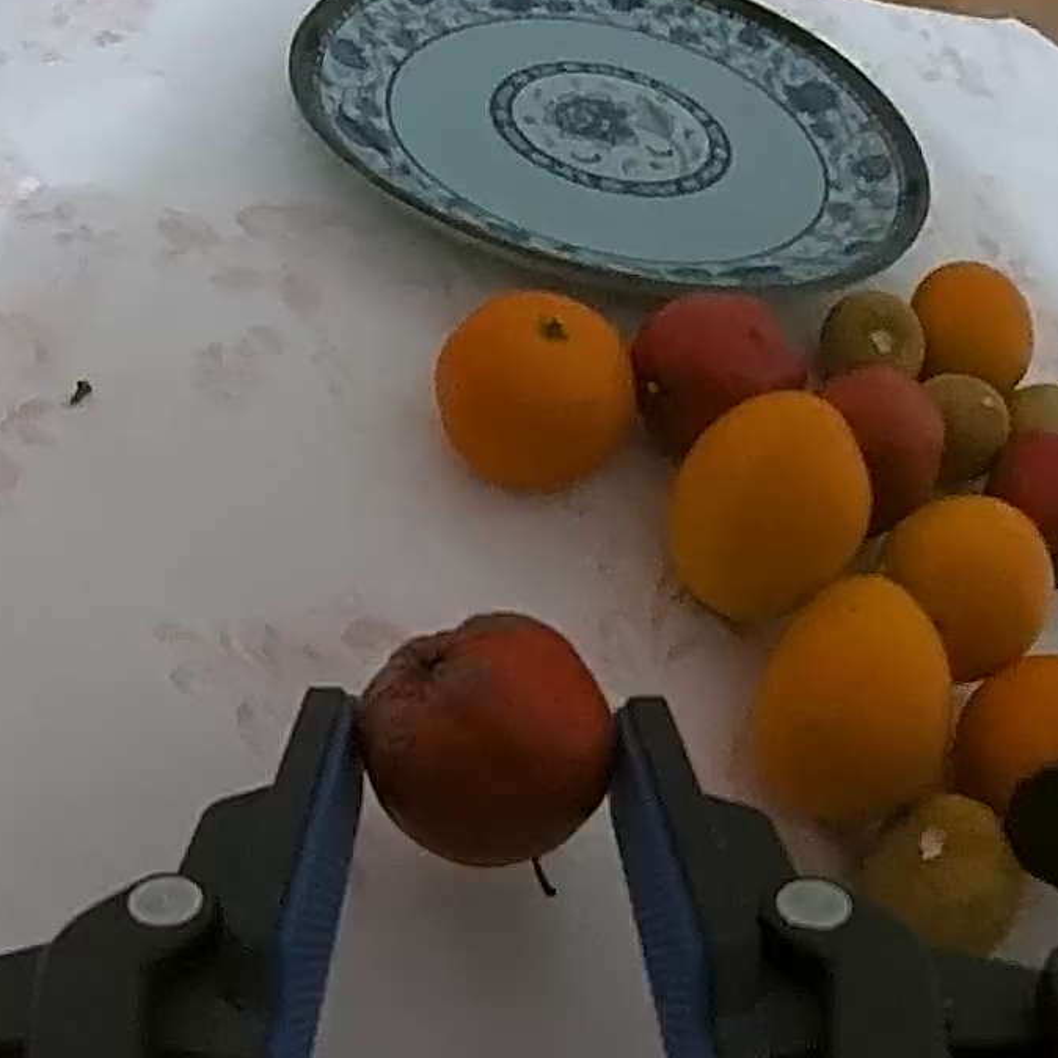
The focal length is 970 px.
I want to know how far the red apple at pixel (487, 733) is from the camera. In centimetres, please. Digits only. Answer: 10.5
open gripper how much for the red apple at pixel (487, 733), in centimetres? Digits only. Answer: 2.9
